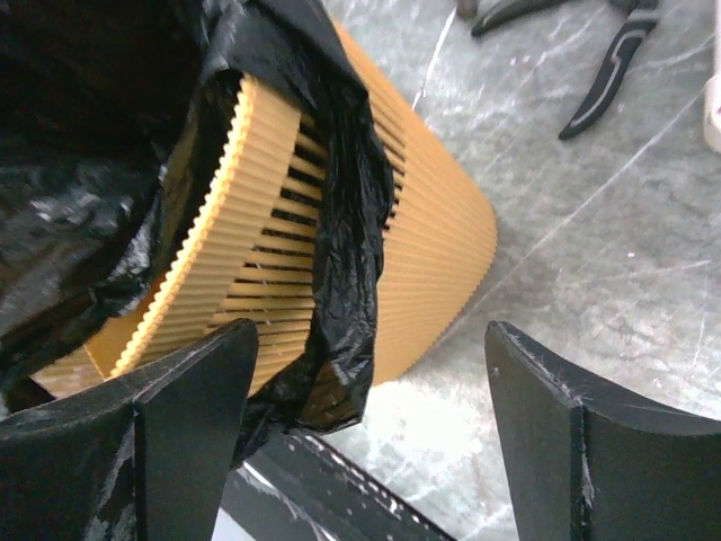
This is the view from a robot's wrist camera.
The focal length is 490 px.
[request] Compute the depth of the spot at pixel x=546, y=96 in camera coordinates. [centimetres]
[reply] about 37 cm
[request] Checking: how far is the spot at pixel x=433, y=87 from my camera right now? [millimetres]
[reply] about 419 mm
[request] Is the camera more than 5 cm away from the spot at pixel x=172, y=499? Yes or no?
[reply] yes
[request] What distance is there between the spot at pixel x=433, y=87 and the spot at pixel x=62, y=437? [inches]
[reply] about 16 in
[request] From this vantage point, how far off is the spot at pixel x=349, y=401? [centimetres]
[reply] about 15 cm
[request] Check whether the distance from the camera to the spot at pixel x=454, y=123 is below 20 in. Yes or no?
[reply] yes
